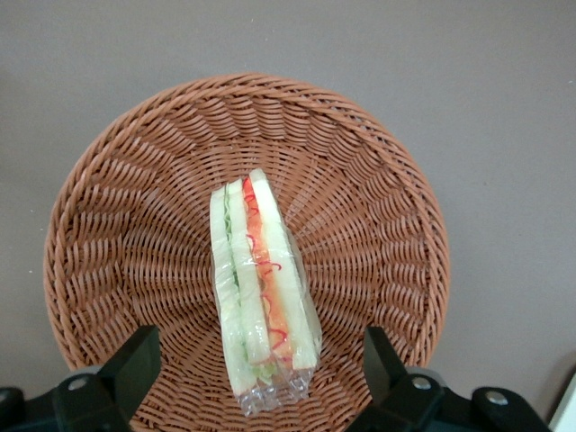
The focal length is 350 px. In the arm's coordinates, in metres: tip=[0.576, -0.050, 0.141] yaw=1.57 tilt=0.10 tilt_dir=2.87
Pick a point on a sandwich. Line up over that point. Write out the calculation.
Sandwich: pixel (261, 287)
Spot straight below the gripper: (266, 312)
Gap right in the image ~ -0.003 m
Gap up in the image ~ 0.012 m
Image right, in the arm's axes = (cos(yaw), sin(yaw)) = (cos(1.57), sin(1.57)) = (0.001, 1.000)
Image up, in the arm's axes = (-sin(yaw), cos(yaw)) = (-1.000, 0.001)
Move = gap right * image right + gap up * image up = -0.003 * (0.001, 1.000) + 0.012 * (-1.000, 0.001) = (-0.012, -0.003) m
Goal = tip + move = (0.576, -0.050) + (-0.012, -0.003) = (0.564, -0.053) m
Distance to move = sqrt((-0.012)**2 + (-0.003)**2) = 0.012 m
Already lined up (within 0.02 m)? 0.012 < 0.02, so yes
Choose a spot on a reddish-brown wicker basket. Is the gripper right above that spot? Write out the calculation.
Reddish-brown wicker basket: pixel (135, 225)
Spot straight below the gripper: (266, 312)
Gap right in the image ~ -0.112 m
Gap up in the image ~ 0.041 m
Image right, in the arm's axes = (cos(yaw), sin(yaw)) = (cos(1.57), sin(1.57)) = (0.001, 1.000)
Image up, in the arm's axes = (-sin(yaw), cos(yaw)) = (-1.000, 0.001)
Move = gap right * image right + gap up * image up = -0.112 * (0.001, 1.000) + 0.041 * (-1.000, 0.001) = (-0.041, -0.112) m
Goal = tip + move = (0.576, -0.050) + (-0.041, -0.112) = (0.535, -0.162) m
Distance to move = sqrt((-0.041)**2 + (-0.112)**2) = 0.119 m
Lined up (within 0.02 m)? 0.119 >= 0.02, so no
